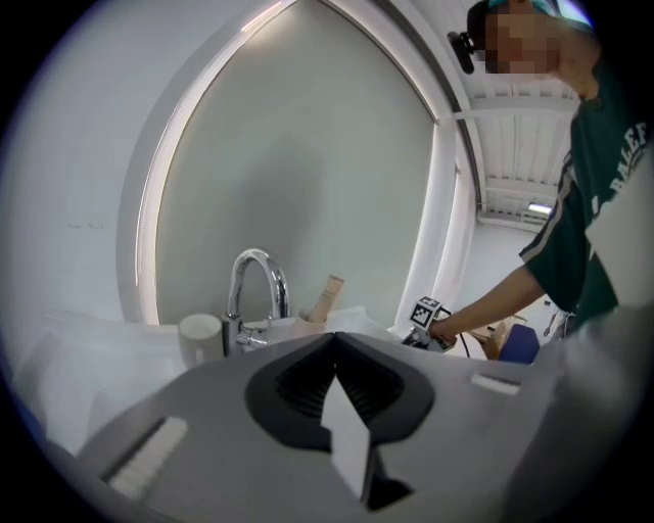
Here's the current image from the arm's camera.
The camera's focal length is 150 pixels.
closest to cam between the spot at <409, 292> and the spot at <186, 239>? the spot at <186, 239>
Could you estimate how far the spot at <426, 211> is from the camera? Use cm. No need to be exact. 119 centimeters
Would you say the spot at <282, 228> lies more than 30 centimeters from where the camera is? yes
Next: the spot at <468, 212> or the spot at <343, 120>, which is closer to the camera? the spot at <343, 120>
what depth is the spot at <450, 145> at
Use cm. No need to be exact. 104 centimeters
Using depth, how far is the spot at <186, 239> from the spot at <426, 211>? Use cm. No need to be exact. 155 centimeters
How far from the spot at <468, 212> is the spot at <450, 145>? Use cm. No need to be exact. 137 centimeters
